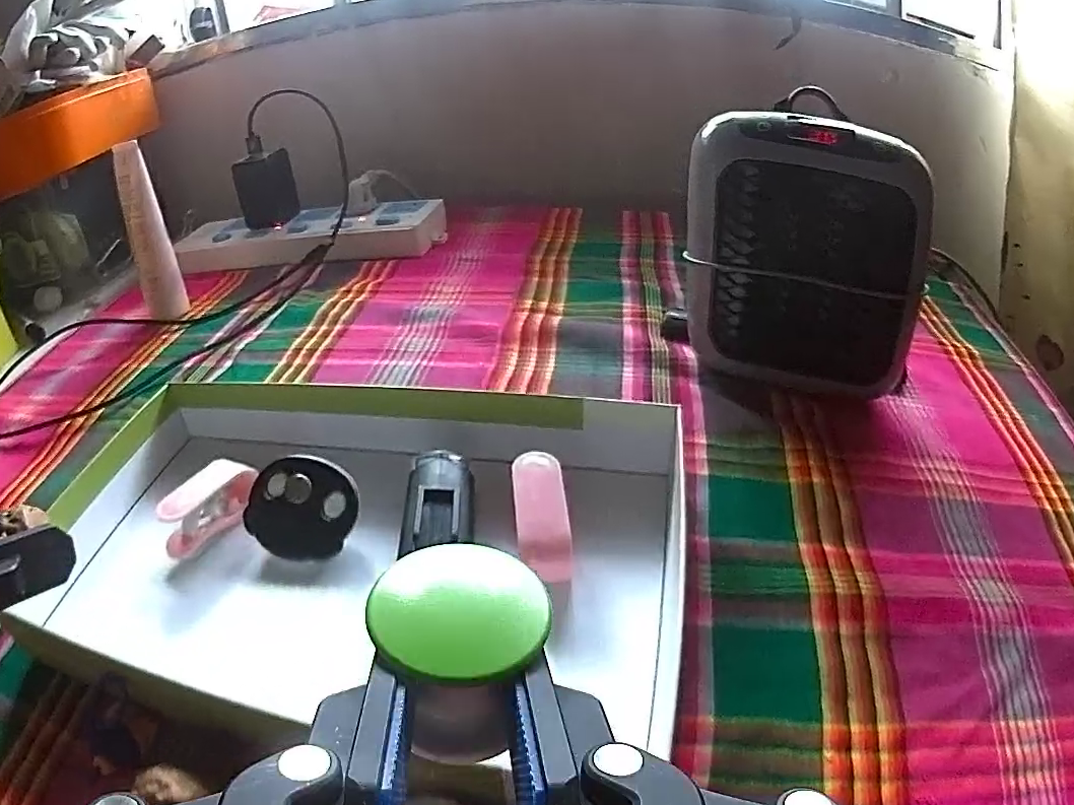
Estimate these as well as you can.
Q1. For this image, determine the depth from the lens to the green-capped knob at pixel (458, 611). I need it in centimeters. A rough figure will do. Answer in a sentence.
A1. The green-capped knob at pixel (458, 611) sits 11 cm from the camera.

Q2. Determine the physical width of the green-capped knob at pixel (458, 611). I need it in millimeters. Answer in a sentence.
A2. Edge to edge, the green-capped knob at pixel (458, 611) spans 33 mm.

